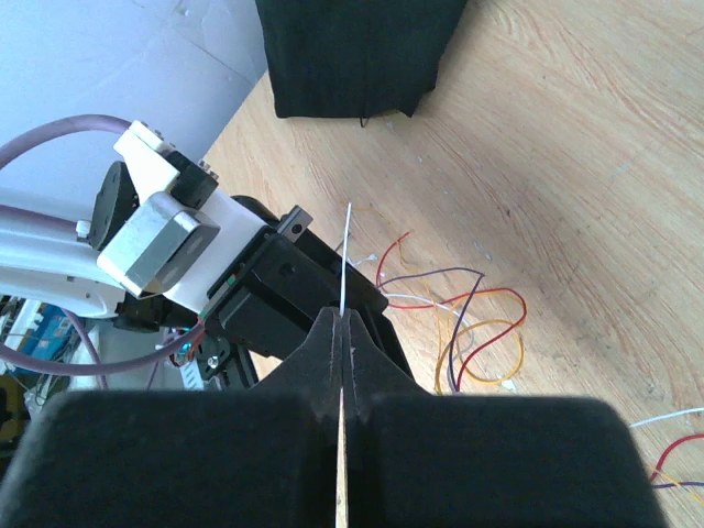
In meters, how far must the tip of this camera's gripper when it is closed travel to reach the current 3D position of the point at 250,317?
0.078

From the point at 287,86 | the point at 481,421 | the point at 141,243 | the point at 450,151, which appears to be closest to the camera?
the point at 481,421

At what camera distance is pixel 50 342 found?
90.1 centimetres

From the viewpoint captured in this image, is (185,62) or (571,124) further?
(185,62)

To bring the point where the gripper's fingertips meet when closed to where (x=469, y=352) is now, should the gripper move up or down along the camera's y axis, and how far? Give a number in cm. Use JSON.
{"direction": "down", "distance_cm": 5.5}

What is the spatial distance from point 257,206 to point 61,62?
515 millimetres

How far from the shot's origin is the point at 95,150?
0.701 meters

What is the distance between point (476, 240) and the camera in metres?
0.386

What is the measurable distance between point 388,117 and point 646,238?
0.958 feet

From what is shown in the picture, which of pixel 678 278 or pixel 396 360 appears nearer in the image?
pixel 396 360

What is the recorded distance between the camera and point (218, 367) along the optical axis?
565mm

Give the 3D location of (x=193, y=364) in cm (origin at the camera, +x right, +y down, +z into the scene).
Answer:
(-23.0, 14.0, 61.3)

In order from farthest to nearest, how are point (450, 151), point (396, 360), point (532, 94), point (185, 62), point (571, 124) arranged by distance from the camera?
point (185, 62) → point (450, 151) → point (532, 94) → point (571, 124) → point (396, 360)

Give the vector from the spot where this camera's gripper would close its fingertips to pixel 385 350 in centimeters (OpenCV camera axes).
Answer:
(2.4, 3.3, 11.4)

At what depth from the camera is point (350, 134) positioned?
0.523 m

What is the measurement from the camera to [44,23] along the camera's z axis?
0.564m

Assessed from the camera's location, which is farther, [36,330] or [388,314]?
[36,330]

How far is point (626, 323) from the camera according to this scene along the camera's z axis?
0.298 metres

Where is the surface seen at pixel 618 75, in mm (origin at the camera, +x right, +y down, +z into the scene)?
(209, -152, 339)

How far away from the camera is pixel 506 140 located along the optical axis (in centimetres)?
38.9

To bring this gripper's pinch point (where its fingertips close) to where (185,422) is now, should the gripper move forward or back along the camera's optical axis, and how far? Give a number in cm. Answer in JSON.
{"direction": "back", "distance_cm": 11.7}

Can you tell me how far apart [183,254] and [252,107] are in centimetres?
55.8

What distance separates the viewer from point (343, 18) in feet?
1.540

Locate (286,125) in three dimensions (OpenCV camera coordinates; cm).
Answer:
(-9.6, -19.9, 61.2)

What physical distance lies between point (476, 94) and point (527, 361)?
258 mm

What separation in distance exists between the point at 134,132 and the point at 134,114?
1.991 ft

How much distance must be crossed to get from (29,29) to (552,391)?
2.433 ft
